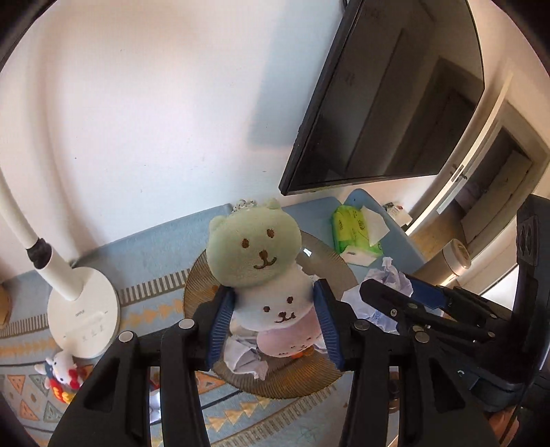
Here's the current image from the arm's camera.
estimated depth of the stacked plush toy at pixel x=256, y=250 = 10 cm
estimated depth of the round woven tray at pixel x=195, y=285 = 26 cm
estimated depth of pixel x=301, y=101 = 29 cm
